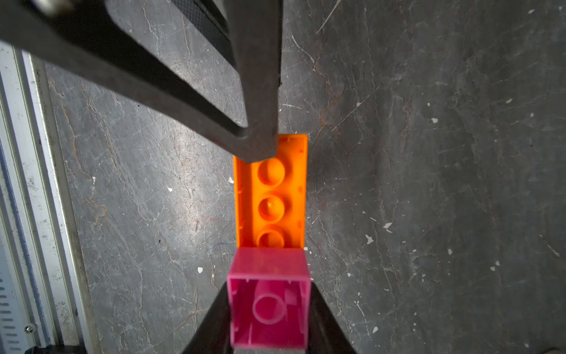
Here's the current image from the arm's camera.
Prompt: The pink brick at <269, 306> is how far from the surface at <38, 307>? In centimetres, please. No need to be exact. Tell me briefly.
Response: Roughly 38cm in a straight line.

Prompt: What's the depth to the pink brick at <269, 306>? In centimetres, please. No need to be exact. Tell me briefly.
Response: 8cm, roughly.

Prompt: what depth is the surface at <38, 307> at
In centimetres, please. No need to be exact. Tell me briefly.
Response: The depth is 27cm.

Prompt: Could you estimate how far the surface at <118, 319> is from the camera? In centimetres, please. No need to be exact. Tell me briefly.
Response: 26cm.

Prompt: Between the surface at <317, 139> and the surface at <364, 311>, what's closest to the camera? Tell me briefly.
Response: Closer: the surface at <317, 139>

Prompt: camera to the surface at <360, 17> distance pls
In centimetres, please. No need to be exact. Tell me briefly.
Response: Looks like 19cm.

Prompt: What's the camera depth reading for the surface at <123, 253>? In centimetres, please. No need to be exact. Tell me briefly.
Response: The surface at <123, 253> sits about 24cm away.

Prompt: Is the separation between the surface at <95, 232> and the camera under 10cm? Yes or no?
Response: No

